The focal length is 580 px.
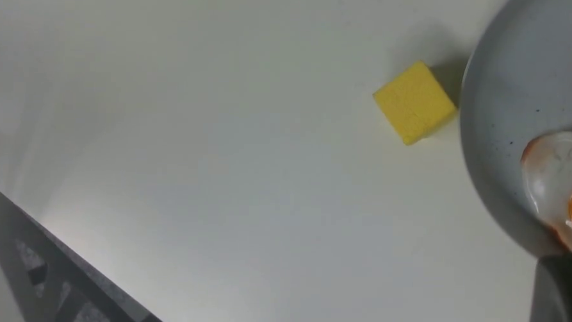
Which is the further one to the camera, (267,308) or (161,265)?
(161,265)

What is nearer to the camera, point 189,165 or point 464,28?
point 464,28

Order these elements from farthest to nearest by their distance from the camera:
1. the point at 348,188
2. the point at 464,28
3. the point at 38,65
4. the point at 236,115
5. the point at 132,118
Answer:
1. the point at 38,65
2. the point at 132,118
3. the point at 236,115
4. the point at 348,188
5. the point at 464,28

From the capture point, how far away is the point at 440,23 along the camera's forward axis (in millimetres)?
354

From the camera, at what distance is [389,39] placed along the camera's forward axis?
367 millimetres

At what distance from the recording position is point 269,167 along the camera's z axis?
397mm

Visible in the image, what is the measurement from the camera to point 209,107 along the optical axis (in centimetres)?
41.5

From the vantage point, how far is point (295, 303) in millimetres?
388

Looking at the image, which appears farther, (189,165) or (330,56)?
(189,165)

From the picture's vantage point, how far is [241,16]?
0.407 meters

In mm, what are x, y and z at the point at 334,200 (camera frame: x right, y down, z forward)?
(31, 26, 379)

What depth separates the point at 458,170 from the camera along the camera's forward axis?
34.9 centimetres

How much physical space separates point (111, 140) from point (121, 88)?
3.9 cm

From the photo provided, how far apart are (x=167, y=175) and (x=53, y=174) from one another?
0.099 metres

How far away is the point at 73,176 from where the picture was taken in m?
0.458

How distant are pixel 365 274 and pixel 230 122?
139 millimetres

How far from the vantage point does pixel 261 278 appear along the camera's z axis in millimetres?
398

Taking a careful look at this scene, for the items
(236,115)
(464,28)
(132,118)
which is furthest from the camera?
(132,118)

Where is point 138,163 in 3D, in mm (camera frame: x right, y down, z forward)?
(-107, 2, 437)

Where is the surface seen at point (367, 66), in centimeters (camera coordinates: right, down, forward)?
(5.3, -6.1, 37.2)

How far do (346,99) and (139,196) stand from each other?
0.556 feet

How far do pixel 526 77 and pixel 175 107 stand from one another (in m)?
0.239
